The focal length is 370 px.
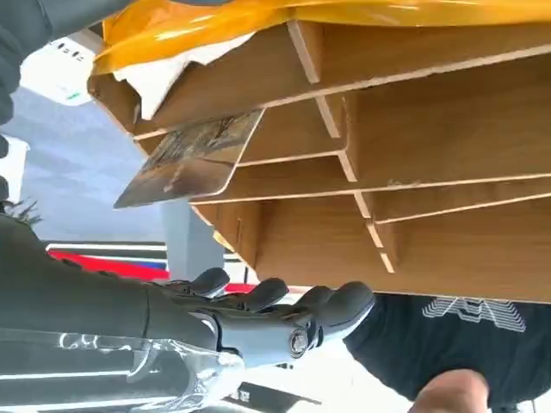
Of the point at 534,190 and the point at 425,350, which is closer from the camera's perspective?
the point at 534,190

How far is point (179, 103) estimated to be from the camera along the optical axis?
166 mm

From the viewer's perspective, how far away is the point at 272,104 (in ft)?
0.463

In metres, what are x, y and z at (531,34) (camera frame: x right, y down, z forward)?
(0.068, -0.045, 0.101)

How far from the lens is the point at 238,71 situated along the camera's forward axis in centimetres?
15.1

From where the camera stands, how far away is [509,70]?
149 mm

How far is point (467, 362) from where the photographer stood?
0.753 m

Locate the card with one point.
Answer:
(188, 159)

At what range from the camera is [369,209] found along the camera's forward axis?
18.2 centimetres

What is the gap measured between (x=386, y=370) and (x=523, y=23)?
2.610 feet

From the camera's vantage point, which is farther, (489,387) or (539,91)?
(489,387)

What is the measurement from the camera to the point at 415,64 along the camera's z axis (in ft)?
0.377

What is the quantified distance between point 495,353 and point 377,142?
794 millimetres

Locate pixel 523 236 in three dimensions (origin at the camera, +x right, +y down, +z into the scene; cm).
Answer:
(12.9, 1.6, 19.9)

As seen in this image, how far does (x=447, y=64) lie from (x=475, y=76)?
0.056m

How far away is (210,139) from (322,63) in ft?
0.164

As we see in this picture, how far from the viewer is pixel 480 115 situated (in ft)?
0.487
